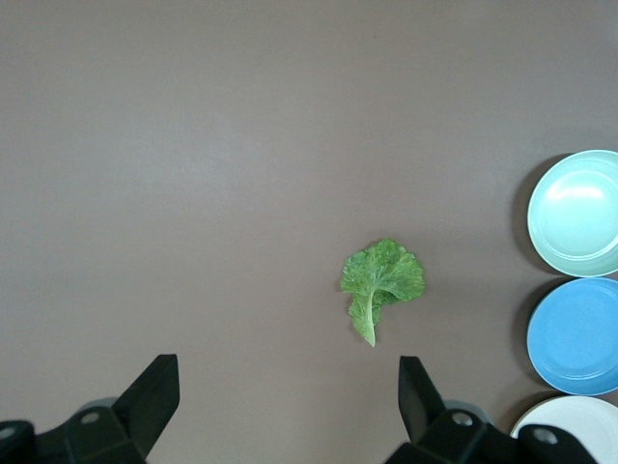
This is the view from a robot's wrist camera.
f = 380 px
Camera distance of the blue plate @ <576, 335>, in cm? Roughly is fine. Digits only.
62

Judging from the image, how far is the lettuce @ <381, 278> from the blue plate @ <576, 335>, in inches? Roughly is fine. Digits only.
14

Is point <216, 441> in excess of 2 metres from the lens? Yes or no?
No.

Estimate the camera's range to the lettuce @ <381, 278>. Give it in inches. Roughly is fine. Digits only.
24

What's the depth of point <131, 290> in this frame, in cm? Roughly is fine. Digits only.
64

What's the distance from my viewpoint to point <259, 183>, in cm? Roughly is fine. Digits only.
61

